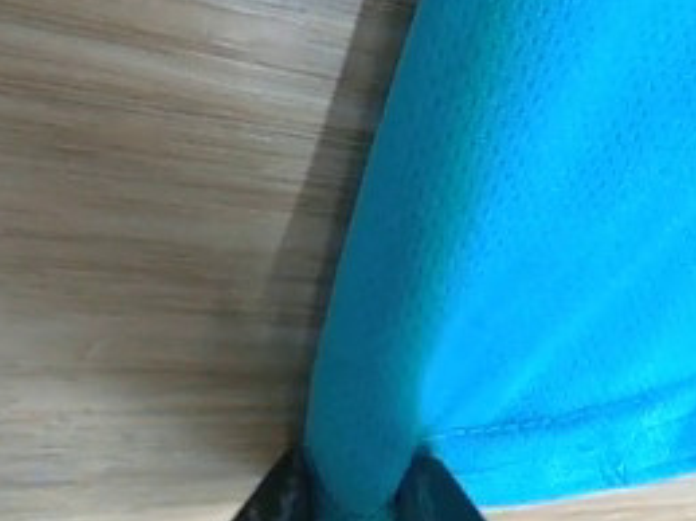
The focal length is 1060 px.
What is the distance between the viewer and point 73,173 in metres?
0.102

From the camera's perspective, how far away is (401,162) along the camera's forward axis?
0.368ft

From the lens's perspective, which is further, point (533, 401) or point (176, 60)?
point (533, 401)

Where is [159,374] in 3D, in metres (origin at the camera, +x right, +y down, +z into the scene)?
(-0.022, 0.014, 0.125)

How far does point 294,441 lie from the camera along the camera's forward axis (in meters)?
0.144

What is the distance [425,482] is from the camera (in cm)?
12.6

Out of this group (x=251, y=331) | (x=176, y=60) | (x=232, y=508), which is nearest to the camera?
(x=176, y=60)

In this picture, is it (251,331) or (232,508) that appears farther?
(232,508)

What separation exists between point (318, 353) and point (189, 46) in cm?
4.7

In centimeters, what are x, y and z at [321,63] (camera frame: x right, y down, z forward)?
(-0.3, -1.9, 10.5)

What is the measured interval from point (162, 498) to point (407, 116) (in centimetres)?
6.4

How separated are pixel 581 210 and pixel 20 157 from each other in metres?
0.064

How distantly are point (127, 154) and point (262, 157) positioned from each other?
1.4 cm

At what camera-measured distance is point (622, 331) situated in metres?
0.146

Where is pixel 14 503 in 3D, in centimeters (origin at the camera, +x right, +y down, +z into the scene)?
(-4.1, 3.0, 13.0)

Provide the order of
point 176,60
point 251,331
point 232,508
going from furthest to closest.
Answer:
point 232,508 > point 251,331 > point 176,60

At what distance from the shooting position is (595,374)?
151mm

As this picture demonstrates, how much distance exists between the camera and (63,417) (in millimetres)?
124

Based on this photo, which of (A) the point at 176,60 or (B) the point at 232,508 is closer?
(A) the point at 176,60

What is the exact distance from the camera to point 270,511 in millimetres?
116

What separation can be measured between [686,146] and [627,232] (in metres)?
0.013

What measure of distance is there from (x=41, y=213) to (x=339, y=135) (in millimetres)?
31

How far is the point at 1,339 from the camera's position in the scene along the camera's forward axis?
112 millimetres
